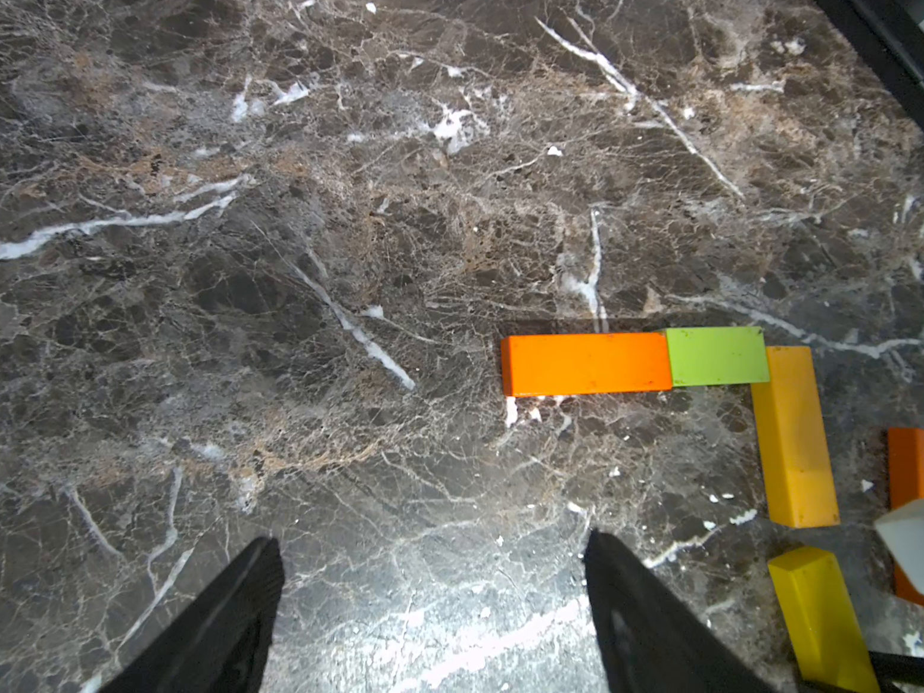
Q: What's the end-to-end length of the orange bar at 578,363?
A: Approximately 3.6 inches
